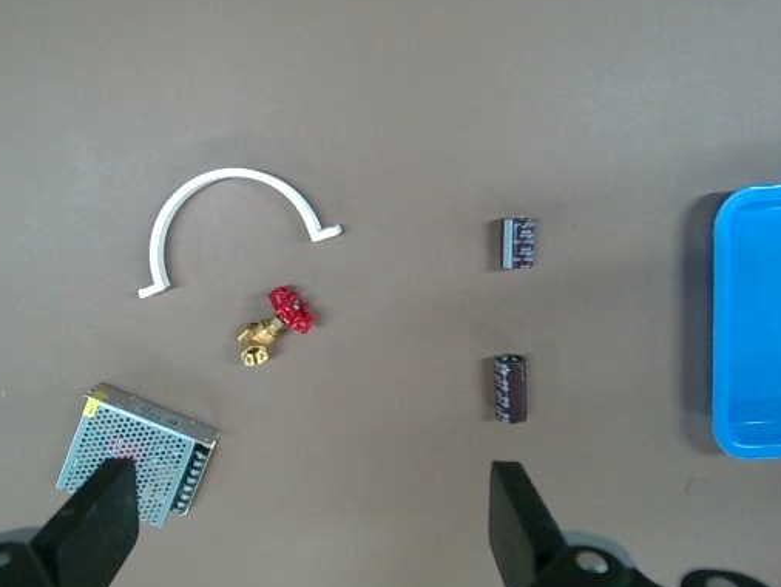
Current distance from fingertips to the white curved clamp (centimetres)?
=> Roughly 44.1 cm.
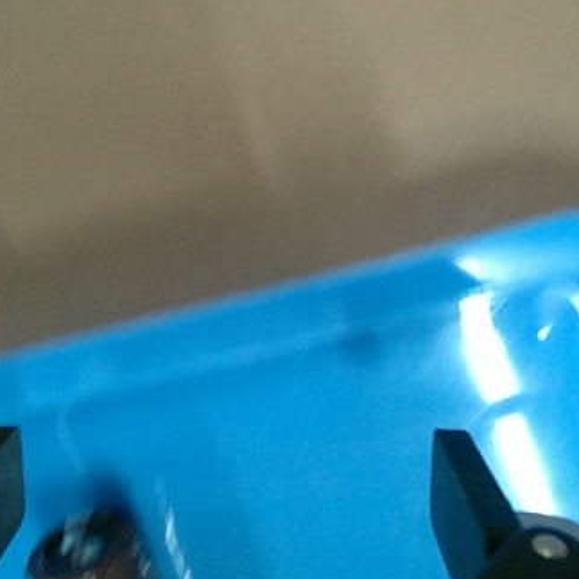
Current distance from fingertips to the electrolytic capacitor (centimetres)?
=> Roughly 4.6 cm.
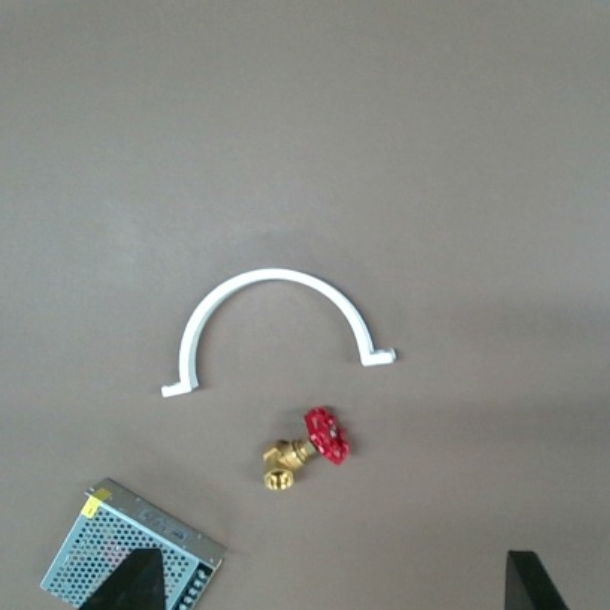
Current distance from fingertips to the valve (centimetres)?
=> Roughly 33.2 cm.
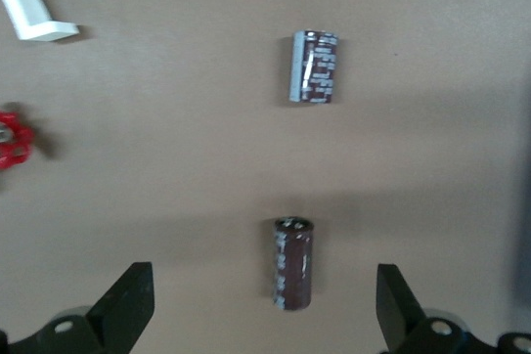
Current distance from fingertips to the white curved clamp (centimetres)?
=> Roughly 23.4 cm.
